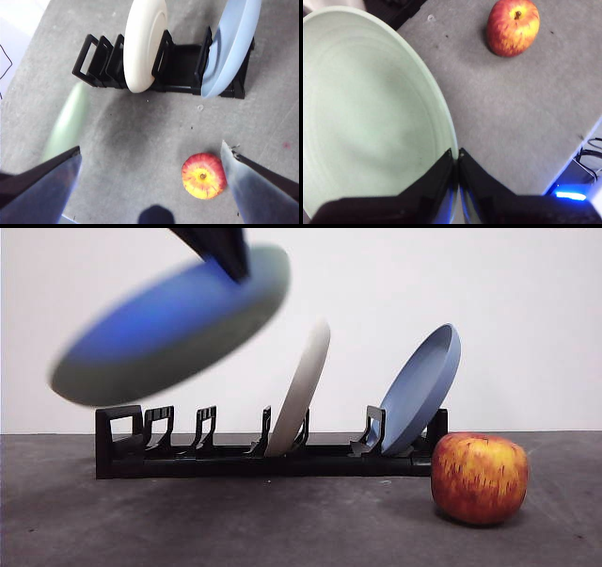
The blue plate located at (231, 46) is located 18.5 centimetres from the end effector's fingertips.
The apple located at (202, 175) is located 21.2 centimetres from the end effector's fingertips.
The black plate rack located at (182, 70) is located 34.9 centimetres from the end effector's fingertips.
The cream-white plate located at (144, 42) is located 25.2 centimetres from the end effector's fingertips.
